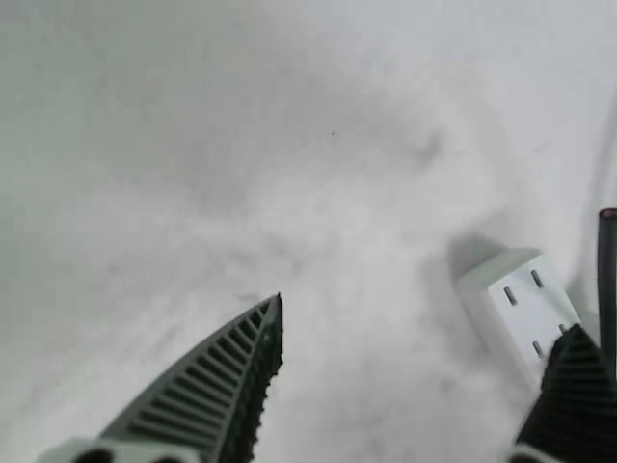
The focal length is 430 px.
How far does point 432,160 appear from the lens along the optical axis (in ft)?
0.530

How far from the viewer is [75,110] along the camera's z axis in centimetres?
14.0

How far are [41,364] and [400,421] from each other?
0.132m

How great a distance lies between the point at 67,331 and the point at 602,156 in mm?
210

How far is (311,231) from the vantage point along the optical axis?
157mm

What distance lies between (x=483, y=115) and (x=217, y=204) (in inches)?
4.06

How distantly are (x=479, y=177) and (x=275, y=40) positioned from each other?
9.0 cm

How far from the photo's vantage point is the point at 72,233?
0.144 meters

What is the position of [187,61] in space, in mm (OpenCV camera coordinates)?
(-40, -57, 143)

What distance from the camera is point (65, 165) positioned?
141 millimetres

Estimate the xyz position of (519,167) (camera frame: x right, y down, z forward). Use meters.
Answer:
(0.081, -0.026, 0.168)

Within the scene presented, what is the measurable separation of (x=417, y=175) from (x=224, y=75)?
77mm

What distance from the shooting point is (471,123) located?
6.39 inches

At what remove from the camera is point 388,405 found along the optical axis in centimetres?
17.0

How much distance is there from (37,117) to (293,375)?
12.3cm

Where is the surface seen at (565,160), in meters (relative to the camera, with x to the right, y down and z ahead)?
(0.101, -0.029, 0.171)

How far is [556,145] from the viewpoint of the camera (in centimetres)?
16.9

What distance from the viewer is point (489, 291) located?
0.152 metres
